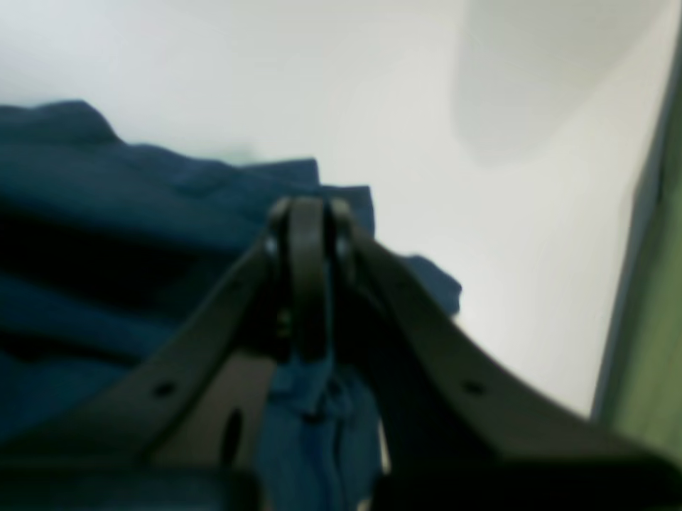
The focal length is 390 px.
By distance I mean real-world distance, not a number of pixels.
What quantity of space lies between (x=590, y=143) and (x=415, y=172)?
0.121m

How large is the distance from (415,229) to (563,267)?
0.100 meters

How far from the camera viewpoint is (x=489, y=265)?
0.227 metres

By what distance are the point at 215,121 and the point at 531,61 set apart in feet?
0.617

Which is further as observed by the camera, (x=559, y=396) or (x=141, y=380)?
(x=559, y=396)

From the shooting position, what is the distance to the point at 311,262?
0.312ft

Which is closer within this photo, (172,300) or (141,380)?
(141,380)

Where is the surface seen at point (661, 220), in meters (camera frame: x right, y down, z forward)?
(0.204, -0.022, 0.255)

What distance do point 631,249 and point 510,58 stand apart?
0.469 ft

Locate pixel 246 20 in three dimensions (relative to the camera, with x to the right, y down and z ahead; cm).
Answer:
(-4.7, -11.6, 19.0)

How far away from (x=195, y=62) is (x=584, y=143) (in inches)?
9.06

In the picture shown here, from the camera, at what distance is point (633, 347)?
24.6 centimetres

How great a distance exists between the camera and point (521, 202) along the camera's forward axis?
23.3 cm

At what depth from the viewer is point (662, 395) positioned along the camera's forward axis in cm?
25.6

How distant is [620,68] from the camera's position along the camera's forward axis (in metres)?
0.255

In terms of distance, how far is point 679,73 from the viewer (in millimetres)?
269

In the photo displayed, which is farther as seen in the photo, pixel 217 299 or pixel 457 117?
pixel 457 117

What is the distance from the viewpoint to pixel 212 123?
18.5cm

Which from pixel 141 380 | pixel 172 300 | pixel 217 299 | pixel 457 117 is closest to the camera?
pixel 141 380

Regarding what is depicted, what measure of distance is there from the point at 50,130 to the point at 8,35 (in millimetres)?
57

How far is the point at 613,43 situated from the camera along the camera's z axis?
0.253 meters

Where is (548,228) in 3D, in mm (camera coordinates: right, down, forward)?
(124, -16, 239)

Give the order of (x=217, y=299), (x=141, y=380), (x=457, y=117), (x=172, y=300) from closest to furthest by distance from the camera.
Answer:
(x=141, y=380), (x=217, y=299), (x=172, y=300), (x=457, y=117)
